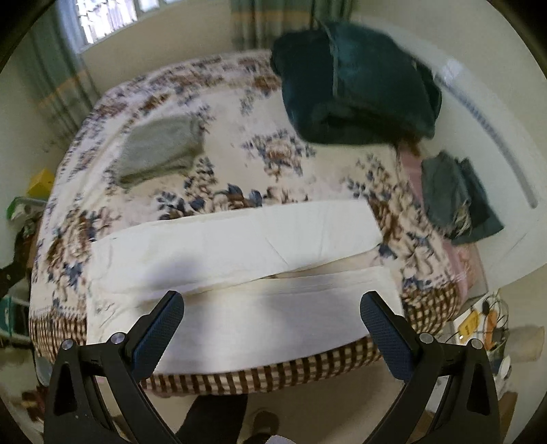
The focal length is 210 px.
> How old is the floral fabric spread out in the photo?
Can't tell from the photo.
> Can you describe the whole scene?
A floral cloth with a patterned border is spread out, with a large piece of white fabric lying across it. A folded grey item and dark greenish soft items are nearby, and there is clutter off to the right. Black gripper fingers reach in from the bottom of the view.
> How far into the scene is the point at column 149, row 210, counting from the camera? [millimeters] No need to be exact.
The photo places the point at column 149, row 210 at a depth of 460 millimeters.
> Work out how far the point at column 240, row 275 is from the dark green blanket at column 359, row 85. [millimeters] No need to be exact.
A straight line from the point at column 240, row 275 to the dark green blanket at column 359, row 85 would be 564 millimeters long.
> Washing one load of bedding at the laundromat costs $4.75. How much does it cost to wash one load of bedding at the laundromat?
One load of bedding costs $4.75 to wash.
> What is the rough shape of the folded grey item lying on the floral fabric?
Roughly rectangular.
